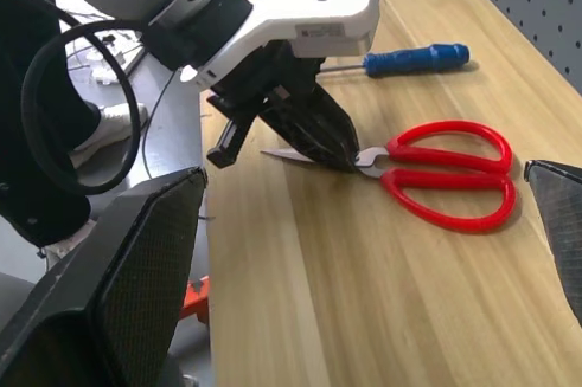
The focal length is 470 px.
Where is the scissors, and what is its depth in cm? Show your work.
Location: (490, 176)
Endpoints: (369, 176), (509, 176)
Size in pixels = 509 - 369 = 140 px
True size ≈ 8.8 cm
Distance from the camera = focal length * true size / size in pixels = 470 * 8.8 / 140 = 29.5 cm
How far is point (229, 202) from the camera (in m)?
0.30
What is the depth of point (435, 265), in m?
0.26
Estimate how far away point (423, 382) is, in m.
0.22
